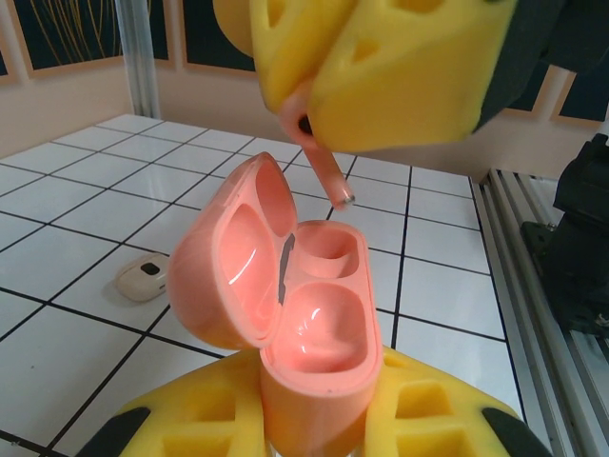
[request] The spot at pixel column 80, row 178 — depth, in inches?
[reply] The spot at pixel column 80, row 178 sits about 20.9 inches away.
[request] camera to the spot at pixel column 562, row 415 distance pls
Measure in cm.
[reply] Estimated at 28.4 centimeters.
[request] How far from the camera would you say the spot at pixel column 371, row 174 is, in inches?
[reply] Somewhere near 24.7 inches.
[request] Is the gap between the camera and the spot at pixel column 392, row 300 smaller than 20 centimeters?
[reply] no
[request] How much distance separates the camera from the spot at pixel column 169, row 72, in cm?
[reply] Approximately 79.0 centimeters.
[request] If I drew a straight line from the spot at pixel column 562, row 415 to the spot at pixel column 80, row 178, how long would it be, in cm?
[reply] Approximately 61.0 centimeters.
